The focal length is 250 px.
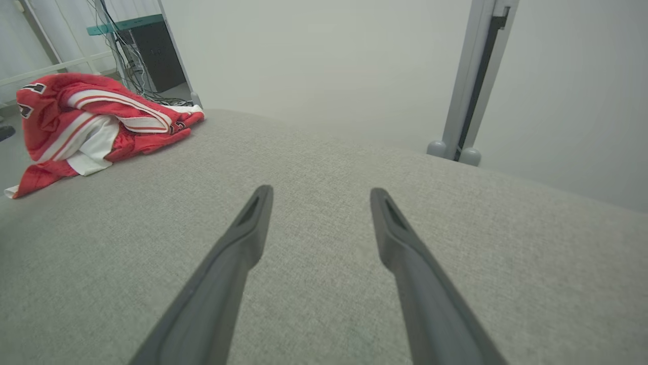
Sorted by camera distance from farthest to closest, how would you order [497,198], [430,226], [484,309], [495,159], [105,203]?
[495,159] → [105,203] → [497,198] → [430,226] → [484,309]

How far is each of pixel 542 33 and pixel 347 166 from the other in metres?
0.386

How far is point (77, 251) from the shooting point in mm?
214

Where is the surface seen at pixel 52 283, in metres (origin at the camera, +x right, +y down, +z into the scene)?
(-0.223, 0.087, 0.191)

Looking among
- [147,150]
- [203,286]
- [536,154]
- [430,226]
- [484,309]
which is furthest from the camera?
[536,154]

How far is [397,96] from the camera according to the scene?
55.8 cm

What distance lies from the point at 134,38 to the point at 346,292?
2.237 metres

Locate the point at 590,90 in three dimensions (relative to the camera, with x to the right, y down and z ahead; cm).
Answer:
(42.0, -13.9, 36.5)

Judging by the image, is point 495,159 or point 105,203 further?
point 495,159

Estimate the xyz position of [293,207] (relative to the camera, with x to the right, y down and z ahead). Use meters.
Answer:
(-0.027, 0.026, 0.232)

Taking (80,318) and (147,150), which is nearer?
(80,318)

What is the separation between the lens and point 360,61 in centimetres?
56.5

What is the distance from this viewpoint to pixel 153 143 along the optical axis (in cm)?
34.3

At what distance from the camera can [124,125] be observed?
0.336m

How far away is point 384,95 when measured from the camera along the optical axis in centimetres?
57.5

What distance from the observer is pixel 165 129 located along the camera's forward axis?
1.174 ft

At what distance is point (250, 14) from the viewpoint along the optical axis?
2.214 ft

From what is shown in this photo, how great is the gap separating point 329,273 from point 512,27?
19.04 inches

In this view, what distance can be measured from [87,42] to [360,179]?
3189 millimetres

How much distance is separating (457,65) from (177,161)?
0.503 m

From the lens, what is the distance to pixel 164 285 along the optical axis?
0.585ft

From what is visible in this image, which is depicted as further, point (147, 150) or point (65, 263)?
point (147, 150)
